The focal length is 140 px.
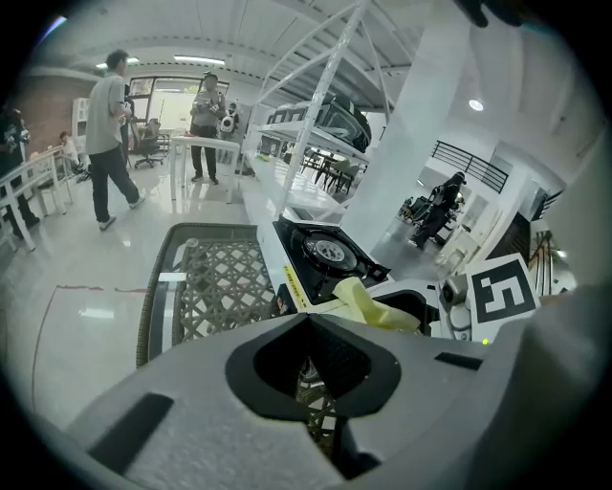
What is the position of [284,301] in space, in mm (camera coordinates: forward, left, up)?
(194, 28, -85)

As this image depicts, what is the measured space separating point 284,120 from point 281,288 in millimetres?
1355

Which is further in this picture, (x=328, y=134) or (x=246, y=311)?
(x=328, y=134)

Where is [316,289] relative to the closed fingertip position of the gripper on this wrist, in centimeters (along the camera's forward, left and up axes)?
(10.6, -1.2, -2.0)

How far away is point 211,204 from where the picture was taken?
166.0cm

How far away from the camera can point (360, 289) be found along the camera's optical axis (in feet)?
0.57

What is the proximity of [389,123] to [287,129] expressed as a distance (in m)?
0.59

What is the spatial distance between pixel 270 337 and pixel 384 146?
38.23 inches

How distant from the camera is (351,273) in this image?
11.12 inches

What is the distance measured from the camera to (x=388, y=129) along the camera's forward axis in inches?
24.87

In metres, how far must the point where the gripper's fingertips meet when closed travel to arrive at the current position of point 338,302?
0.11

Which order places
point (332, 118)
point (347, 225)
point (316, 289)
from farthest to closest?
1. point (347, 225)
2. point (332, 118)
3. point (316, 289)

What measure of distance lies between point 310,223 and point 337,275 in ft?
0.59

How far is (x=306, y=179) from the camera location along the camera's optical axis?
60.41 inches

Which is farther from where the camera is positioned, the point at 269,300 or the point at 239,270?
the point at 239,270

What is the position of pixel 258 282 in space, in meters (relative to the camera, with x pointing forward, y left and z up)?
(0.299, 0.099, -0.088)

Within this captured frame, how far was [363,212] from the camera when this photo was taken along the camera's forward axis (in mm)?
826

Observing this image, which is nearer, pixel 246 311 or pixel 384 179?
pixel 246 311

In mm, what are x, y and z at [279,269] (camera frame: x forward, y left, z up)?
(236, 41, -45)

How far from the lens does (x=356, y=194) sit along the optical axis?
864 mm

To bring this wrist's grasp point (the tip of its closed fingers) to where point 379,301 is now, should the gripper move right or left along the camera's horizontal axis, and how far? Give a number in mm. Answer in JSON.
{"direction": "right", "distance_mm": 95}

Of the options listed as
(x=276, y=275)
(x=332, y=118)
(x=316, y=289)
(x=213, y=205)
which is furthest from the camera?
(x=213, y=205)

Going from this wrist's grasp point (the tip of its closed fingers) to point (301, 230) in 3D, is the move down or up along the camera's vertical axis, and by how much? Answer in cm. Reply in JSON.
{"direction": "up", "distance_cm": 8.1}

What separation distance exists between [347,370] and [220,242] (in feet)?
1.27

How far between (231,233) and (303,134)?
532 millimetres

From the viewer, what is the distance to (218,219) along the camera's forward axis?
1.47 meters

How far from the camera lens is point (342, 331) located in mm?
73
